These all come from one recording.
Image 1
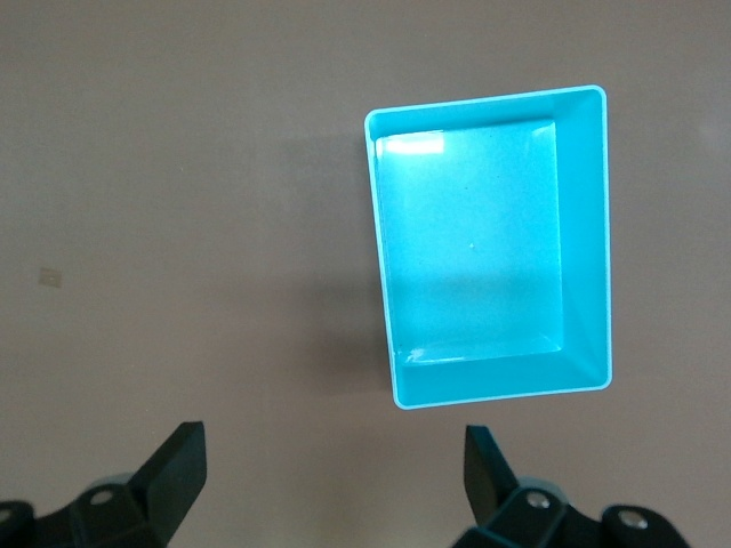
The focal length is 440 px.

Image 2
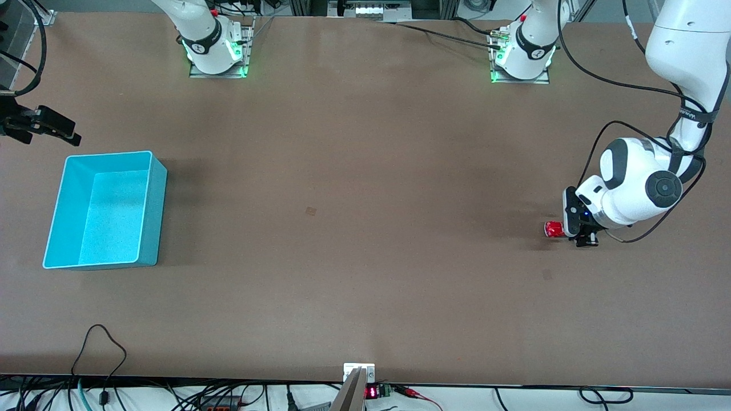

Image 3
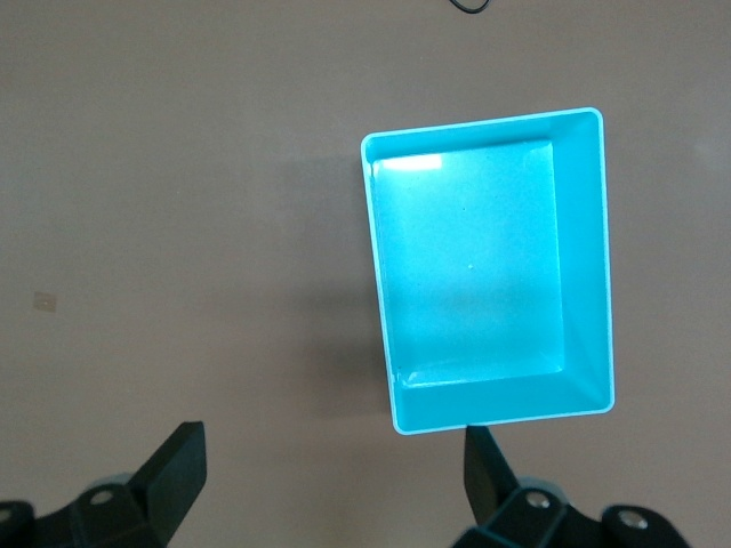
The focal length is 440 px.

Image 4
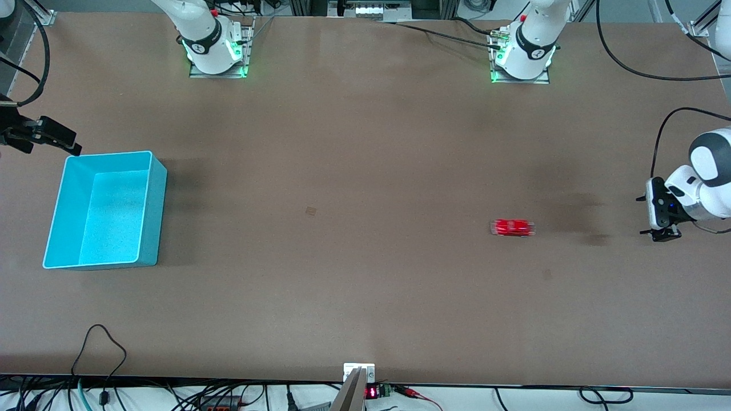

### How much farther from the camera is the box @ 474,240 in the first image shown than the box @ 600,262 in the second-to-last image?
9.3 centimeters

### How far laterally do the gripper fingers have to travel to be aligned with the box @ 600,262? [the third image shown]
right 25.8 centimeters

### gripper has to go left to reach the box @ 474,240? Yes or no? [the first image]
no

